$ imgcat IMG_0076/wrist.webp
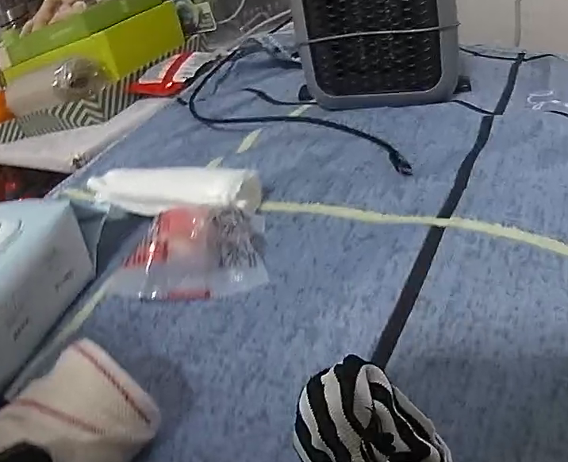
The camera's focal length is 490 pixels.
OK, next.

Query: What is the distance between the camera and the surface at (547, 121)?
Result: The camera is 11.9 inches from the surface at (547, 121).
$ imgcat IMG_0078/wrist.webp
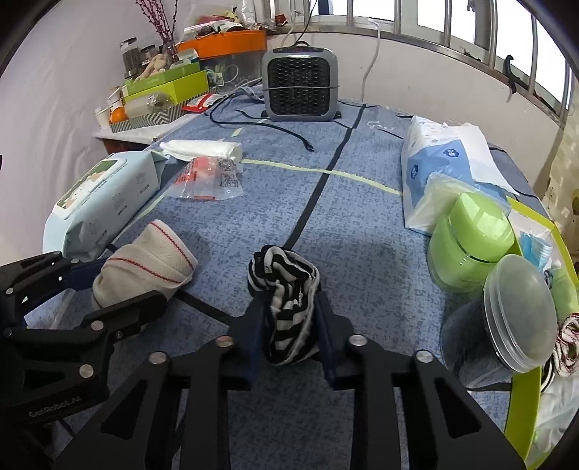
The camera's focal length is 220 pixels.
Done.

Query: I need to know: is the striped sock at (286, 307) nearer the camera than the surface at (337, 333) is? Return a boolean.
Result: False
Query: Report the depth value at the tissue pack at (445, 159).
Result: 4.9 inches, roughly.
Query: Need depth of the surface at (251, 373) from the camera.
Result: Around 2.6 inches.
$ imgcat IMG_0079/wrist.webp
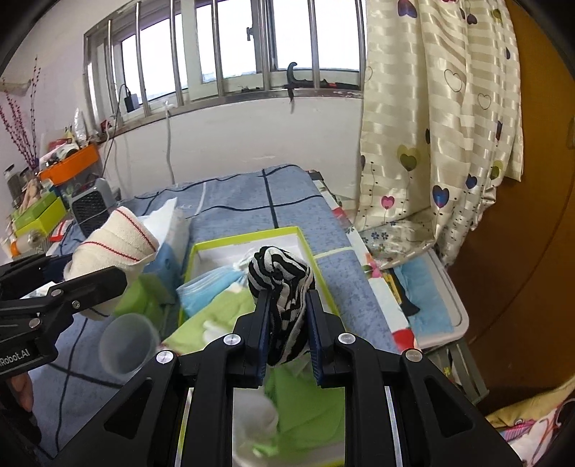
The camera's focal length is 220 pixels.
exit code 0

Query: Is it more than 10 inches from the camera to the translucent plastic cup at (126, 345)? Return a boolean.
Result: False
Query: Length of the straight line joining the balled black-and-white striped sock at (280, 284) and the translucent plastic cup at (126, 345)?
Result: 6.2 inches or so.
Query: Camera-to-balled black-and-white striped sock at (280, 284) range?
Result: I'd say 4.8 inches.
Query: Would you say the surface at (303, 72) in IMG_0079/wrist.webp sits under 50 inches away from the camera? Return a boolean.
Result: True
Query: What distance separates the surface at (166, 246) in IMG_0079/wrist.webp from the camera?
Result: I'd say 9.7 inches.
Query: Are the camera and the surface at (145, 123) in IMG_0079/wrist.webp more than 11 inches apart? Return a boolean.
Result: True
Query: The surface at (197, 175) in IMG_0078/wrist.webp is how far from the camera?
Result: It's 7.5 inches away.
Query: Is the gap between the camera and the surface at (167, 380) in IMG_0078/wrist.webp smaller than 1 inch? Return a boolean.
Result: False
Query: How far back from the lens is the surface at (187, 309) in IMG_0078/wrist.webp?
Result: About 5.1 inches from the camera.
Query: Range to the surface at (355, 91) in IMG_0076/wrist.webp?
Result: It's about 14.1 inches away.
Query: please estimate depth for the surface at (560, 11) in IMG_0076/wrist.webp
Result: That's 20.9 inches.
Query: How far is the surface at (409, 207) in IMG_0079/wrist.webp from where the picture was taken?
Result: Close to 23.0 inches.
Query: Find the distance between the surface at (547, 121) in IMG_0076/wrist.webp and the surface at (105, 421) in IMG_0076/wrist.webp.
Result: Roughly 12.5 inches.
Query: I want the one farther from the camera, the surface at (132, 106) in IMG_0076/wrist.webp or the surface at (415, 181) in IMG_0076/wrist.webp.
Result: My answer is the surface at (132, 106) in IMG_0076/wrist.webp.
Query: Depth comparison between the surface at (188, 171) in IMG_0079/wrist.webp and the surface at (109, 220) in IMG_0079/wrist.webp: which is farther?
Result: It would be the surface at (188, 171) in IMG_0079/wrist.webp.
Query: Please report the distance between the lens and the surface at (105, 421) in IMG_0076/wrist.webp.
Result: About 5.6 inches.
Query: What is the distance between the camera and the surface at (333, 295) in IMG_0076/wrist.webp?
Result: 8.1 inches or so.
